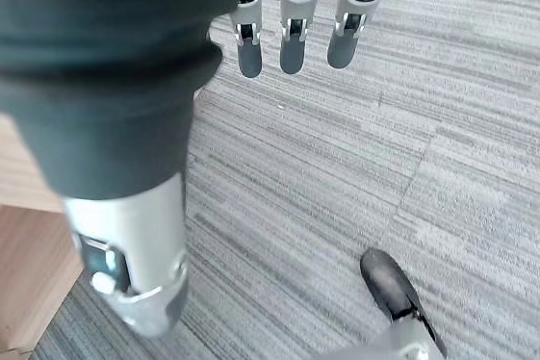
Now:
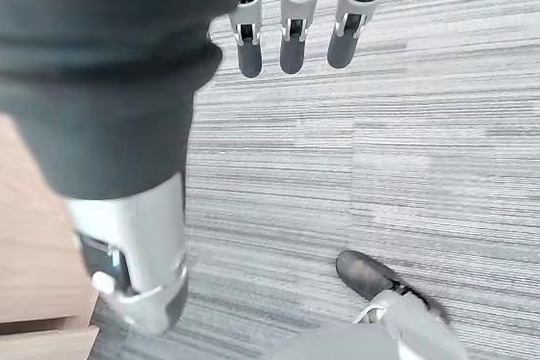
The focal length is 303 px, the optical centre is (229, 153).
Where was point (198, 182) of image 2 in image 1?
[243, 125]
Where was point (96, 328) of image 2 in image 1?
hidden
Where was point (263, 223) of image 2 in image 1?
[297, 192]
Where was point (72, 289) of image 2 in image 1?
hidden
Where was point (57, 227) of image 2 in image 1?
hidden
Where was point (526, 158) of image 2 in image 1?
out of view
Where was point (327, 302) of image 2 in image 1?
[334, 291]
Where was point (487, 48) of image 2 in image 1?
out of view
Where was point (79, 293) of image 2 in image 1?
hidden
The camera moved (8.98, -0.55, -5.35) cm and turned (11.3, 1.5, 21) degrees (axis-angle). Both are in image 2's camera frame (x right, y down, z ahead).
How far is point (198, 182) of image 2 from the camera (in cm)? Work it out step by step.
Same point in image 1: (243, 125)
Lens distortion: small
With the camera's turn undone = (243, 125) rotated by (-11.3, -1.5, -21) degrees = (235, 182)
Disparity in x = 235 − 198 = 37 px
Pixels from centre = 235 − 229 = 6 px
Depth = (focal length × move right − pixels from centre × move ahead) / disparity = (303 × 8.98 − 6 × (-5.35)) / 37 = (2720.94 − (-32.1)) / 37 = 2753.04 / 37 = 74.4 cm
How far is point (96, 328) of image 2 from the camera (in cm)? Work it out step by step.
Same point in image 1: hidden, so can't triangulate
Estimated depth ≈ 76.8 cm
